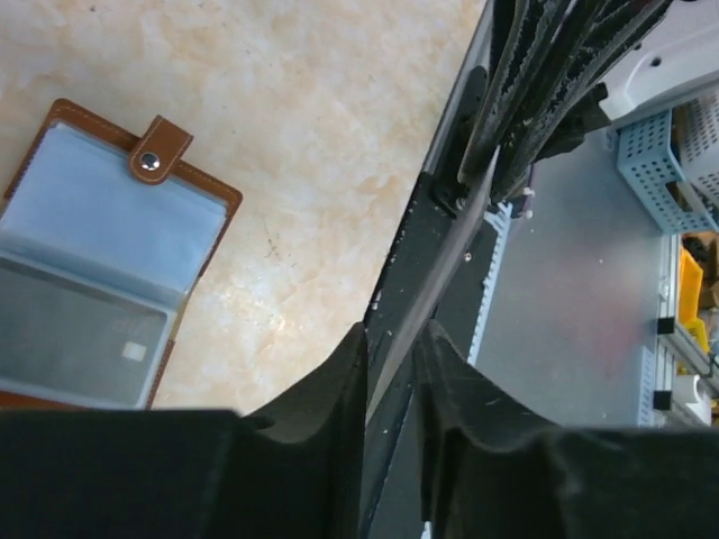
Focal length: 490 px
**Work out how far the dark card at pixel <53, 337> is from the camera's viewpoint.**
10.0 in

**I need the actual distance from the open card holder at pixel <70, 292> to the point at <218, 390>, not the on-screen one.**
4.0 in

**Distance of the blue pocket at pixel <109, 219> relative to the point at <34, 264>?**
1.6 in

